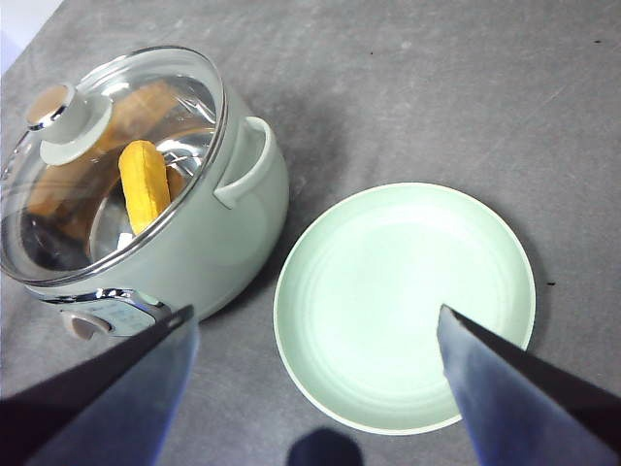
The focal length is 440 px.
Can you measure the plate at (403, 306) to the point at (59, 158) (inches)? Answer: 11.5 in
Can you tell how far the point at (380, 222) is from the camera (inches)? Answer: 15.2 in
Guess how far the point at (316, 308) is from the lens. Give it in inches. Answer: 14.8 in
